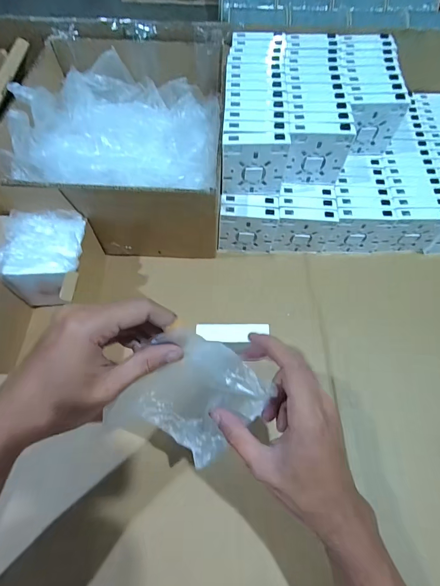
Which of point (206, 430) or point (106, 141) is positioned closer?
point (206, 430)

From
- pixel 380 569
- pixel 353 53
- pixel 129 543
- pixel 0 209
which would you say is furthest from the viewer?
pixel 353 53

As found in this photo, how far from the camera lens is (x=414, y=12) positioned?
1.876 m

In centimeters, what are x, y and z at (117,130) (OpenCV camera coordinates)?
(-16.6, -26.2, 50.2)

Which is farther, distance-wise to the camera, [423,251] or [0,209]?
[423,251]

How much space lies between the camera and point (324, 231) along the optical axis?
0.471 metres

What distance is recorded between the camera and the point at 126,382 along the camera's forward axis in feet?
0.734

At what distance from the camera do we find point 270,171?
0.428m

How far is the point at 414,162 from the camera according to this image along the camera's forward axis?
505 mm

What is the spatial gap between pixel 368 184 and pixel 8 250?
1.684ft

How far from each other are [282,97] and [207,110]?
173mm

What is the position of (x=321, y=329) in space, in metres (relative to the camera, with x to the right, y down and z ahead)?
(0.149, 0.053, 0.457)

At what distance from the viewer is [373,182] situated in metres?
0.483

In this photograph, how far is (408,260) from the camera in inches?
20.37

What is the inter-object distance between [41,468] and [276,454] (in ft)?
0.945

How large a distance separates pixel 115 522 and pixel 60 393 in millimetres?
243

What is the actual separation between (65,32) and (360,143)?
50.7 centimetres

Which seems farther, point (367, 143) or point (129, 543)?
point (367, 143)

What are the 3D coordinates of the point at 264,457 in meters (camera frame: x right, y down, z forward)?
(0.036, 0.130, 0.246)

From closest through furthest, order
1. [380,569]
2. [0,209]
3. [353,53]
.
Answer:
1. [380,569]
2. [0,209]
3. [353,53]

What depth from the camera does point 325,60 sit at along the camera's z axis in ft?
1.548

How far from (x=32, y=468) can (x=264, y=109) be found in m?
0.528

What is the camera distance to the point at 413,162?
0.506 m
